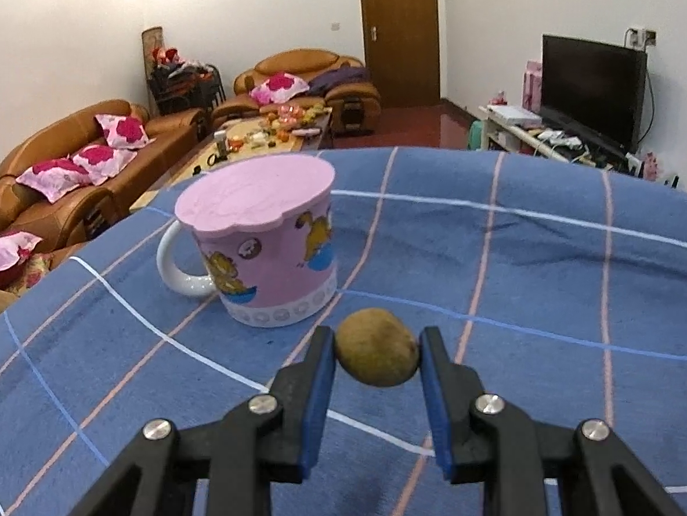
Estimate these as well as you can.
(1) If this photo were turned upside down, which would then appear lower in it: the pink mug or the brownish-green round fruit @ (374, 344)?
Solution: the pink mug
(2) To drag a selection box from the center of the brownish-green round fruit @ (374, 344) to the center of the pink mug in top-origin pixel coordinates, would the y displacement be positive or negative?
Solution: negative
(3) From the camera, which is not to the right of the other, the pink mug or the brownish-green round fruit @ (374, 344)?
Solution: the pink mug
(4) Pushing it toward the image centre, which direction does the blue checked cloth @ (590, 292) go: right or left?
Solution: left
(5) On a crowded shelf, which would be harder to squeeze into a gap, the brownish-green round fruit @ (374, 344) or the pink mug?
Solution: the pink mug
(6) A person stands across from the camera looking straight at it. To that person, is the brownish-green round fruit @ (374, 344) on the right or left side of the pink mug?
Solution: left
